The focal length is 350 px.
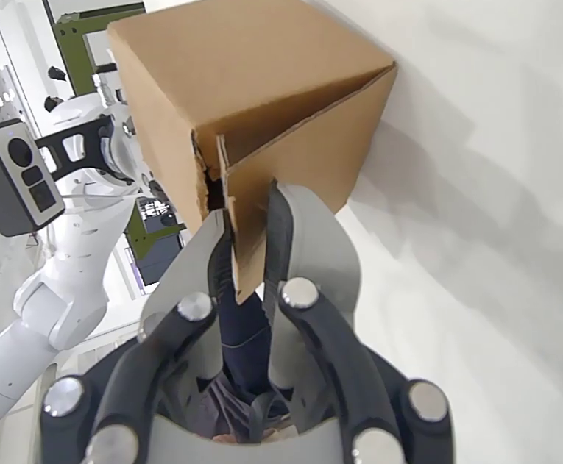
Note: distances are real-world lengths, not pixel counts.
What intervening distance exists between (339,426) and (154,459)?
32 millimetres

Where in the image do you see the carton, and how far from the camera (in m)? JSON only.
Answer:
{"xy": [249, 111], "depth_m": 0.103}

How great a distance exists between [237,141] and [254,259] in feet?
0.173

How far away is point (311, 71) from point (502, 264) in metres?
0.090

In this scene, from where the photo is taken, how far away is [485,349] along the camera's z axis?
13.9cm

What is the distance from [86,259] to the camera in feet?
1.386

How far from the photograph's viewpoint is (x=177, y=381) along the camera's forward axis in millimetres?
79

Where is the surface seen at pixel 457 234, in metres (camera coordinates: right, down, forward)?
(0.064, 0.001, 0.131)

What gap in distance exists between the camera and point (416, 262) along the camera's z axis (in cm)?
15.9

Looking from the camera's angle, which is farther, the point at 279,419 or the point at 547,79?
the point at 279,419

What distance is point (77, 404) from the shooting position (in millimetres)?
66

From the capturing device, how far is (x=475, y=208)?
0.119 meters

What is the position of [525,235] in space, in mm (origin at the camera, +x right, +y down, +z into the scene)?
(73, 1, 106)

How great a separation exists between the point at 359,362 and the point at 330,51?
10.4cm

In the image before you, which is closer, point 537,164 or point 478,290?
point 537,164

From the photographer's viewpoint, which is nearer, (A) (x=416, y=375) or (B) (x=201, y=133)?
(B) (x=201, y=133)

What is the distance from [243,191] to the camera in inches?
4.36

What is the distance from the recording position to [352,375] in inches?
2.78
